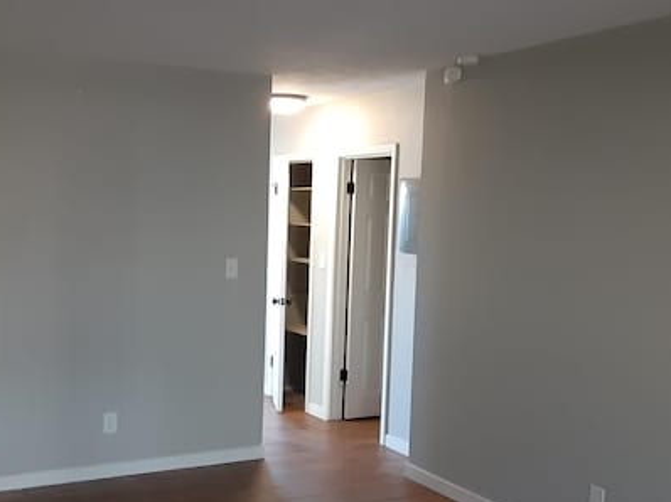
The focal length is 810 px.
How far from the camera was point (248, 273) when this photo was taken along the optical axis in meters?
4.93

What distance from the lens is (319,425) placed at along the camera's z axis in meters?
5.97

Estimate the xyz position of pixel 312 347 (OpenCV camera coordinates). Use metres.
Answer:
(-0.18, 0.75, 6.20)

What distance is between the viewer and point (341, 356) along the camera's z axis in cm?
601

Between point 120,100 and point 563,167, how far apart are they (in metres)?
2.37

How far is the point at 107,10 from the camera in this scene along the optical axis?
3.33 meters

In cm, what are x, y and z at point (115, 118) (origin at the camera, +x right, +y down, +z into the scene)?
(-122, -73, 446)

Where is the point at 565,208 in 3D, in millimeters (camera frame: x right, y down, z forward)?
(1061, -195, 3848)

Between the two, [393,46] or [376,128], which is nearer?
[393,46]

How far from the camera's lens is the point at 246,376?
16.3 ft

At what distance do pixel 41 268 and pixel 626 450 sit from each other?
304cm

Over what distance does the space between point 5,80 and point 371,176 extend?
2.72 metres

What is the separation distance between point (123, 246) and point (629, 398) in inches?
108

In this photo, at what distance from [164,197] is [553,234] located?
84.8 inches

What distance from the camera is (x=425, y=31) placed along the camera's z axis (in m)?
3.66

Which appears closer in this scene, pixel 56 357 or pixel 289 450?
pixel 56 357

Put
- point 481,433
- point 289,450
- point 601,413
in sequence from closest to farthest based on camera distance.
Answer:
point 601,413 < point 481,433 < point 289,450

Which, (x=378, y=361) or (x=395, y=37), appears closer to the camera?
(x=395, y=37)

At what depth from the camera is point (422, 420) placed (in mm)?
4700

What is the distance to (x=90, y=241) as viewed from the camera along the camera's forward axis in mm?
4420

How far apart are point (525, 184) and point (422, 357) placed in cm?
121

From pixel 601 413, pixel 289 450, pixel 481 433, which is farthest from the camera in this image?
pixel 289 450

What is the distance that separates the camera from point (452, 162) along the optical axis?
453 cm
